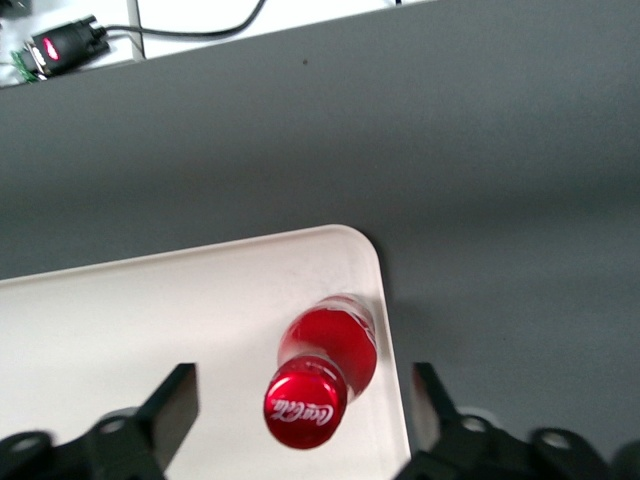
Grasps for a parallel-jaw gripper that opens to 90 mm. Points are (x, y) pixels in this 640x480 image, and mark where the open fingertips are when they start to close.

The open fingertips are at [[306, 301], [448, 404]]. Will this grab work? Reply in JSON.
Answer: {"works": false, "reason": "slips"}

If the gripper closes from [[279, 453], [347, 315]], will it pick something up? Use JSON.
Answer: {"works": true}

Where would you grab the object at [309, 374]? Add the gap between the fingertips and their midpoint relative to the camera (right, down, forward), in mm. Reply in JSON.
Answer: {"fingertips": [[257, 360], [369, 406]], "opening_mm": 53, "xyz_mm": [-5, 63, 171]}

